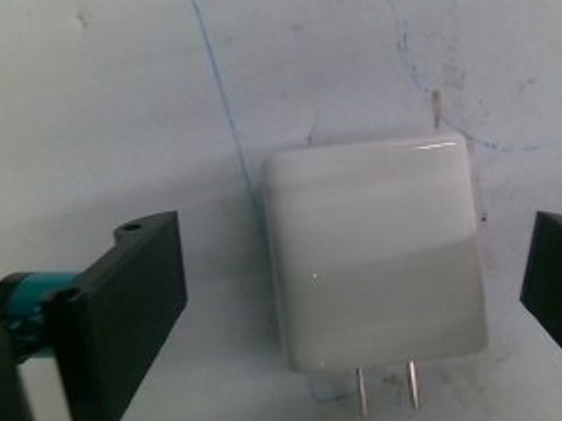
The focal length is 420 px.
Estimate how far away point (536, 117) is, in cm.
11.6
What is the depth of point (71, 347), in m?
0.063
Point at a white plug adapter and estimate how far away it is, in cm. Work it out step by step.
Pixel: (376, 250)
Endpoints: (362, 143), (387, 365)
Span in the image = √((387 − 362)² + (365 − 143)²) = 223 px
Real span ≈ 4.9 cm
Distance = focal length × real span ÷ span in the image = 420 × 4.9 ÷ 223 = 9.2 cm
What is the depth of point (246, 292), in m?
0.117
